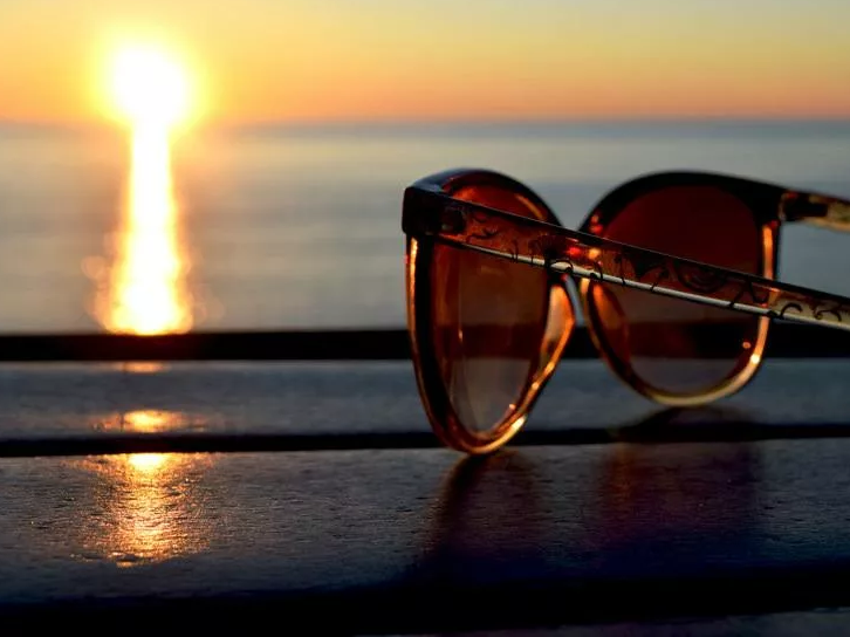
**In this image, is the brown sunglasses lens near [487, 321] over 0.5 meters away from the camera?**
no

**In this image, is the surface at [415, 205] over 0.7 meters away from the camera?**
no

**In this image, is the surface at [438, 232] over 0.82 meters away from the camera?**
no

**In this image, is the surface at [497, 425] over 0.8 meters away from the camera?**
no

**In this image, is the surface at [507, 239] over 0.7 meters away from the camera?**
no

